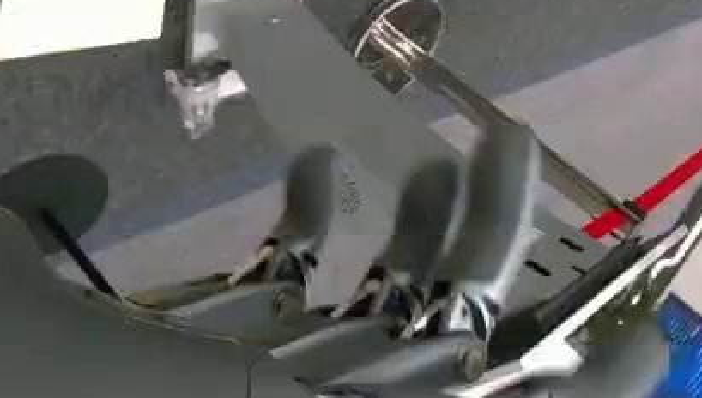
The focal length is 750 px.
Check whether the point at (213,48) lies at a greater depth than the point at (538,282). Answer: Yep.
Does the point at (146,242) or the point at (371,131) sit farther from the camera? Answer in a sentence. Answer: The point at (146,242) is deeper.
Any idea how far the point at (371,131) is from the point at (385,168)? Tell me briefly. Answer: About 0.10 metres, straight-line.
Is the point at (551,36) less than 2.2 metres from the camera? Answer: Nope.
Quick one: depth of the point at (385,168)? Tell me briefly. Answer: About 1.37 metres.
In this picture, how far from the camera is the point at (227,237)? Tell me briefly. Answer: Approximately 2.26 metres.
